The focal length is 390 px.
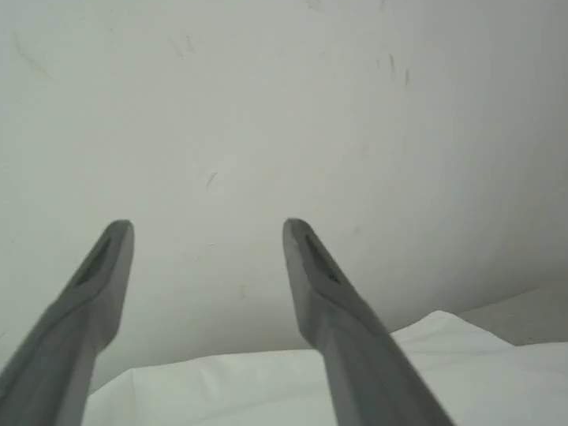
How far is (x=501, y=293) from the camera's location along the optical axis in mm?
535

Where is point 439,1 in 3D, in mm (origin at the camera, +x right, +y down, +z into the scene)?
(120, -163, 305)

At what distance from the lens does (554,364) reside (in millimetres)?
336

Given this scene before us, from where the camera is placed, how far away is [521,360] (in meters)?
0.335

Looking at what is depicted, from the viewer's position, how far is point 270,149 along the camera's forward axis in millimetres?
307

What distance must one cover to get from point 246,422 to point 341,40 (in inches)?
10.71

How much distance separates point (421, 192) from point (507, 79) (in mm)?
125

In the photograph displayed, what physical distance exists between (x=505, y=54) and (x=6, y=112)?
400 millimetres

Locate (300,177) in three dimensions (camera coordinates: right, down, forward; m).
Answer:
(0.012, -0.030, 0.330)

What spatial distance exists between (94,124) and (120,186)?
5.0 centimetres

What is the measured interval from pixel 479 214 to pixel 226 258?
0.277 metres

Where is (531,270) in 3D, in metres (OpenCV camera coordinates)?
(0.304, 0.070, 0.538)

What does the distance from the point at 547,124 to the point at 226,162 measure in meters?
0.336

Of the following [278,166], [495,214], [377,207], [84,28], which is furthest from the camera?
[495,214]

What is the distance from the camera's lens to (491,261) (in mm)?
495

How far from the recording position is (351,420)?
0.069 meters

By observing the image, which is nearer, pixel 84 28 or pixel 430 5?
pixel 84 28

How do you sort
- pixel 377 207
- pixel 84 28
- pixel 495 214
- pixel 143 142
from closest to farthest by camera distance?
pixel 84 28 < pixel 143 142 < pixel 377 207 < pixel 495 214

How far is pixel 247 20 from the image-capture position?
0.252 meters

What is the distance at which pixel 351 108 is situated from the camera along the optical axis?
31.9cm

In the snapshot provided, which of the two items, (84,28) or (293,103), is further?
(293,103)

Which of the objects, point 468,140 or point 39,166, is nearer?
point 39,166

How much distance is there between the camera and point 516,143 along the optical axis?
0.416m
